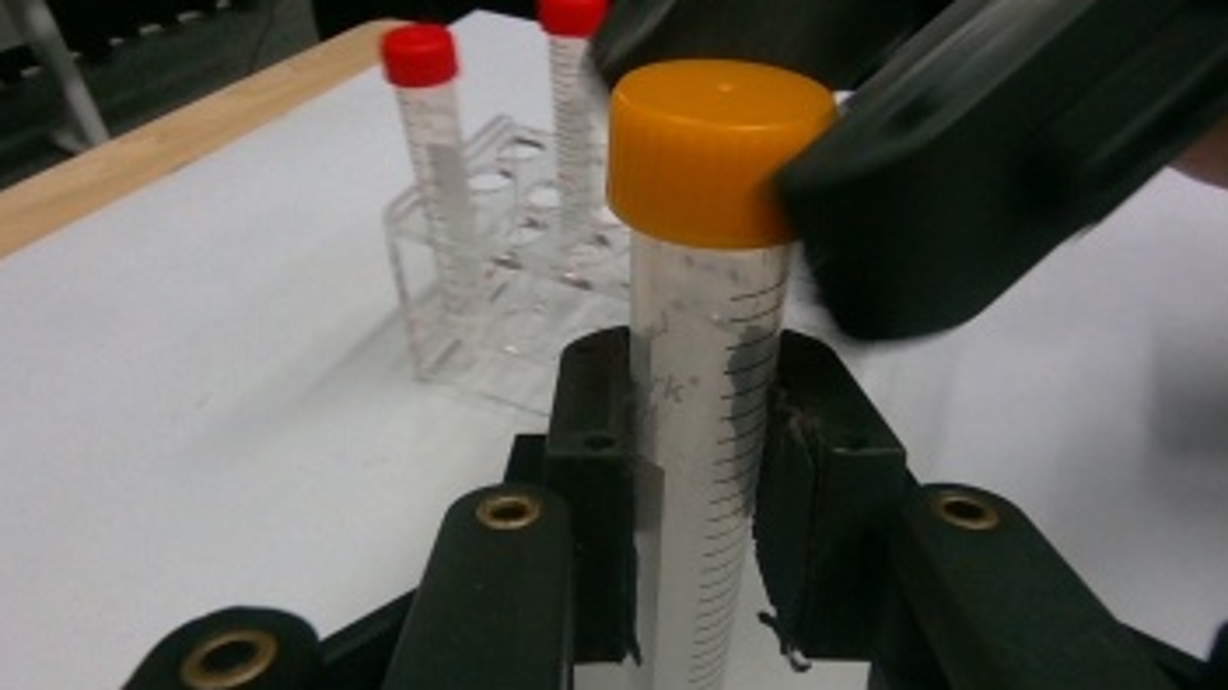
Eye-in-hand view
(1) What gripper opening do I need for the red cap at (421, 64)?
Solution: ~1.9 cm.
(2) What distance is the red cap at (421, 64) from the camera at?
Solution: ~20.6 cm.
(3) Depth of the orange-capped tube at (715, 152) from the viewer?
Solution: ~6.1 cm.
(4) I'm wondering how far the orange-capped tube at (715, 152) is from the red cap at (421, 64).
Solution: ~17.1 cm.
